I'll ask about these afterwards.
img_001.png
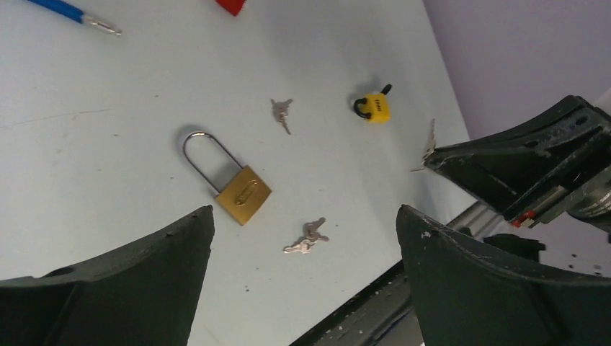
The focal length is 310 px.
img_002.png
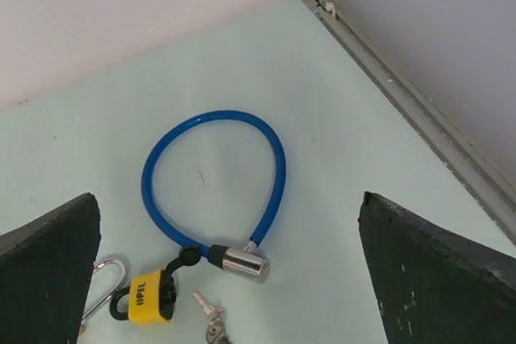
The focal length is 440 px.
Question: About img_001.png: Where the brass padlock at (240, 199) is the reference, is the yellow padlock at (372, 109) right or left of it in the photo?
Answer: right

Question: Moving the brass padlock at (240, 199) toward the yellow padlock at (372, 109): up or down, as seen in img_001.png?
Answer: up

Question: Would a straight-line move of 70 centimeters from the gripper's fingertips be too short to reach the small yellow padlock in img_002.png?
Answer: no

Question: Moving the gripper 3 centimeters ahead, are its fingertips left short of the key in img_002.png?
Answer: yes

